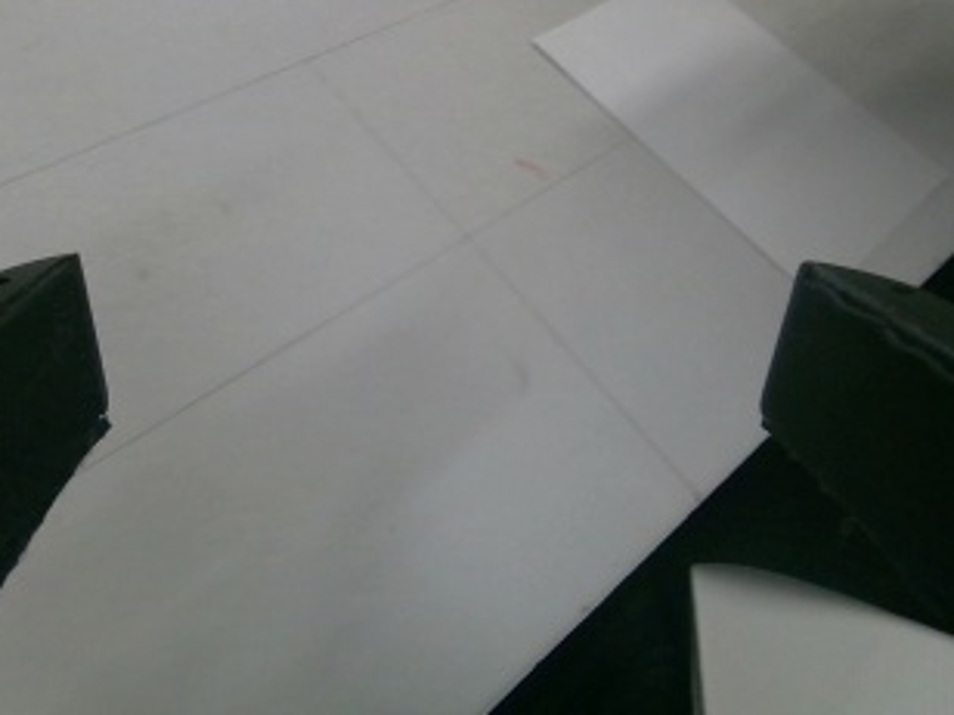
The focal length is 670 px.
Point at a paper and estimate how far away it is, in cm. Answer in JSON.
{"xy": [809, 174], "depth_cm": 26.2}
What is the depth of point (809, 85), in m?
0.285
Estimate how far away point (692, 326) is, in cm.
22.1
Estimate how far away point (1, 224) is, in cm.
19.6
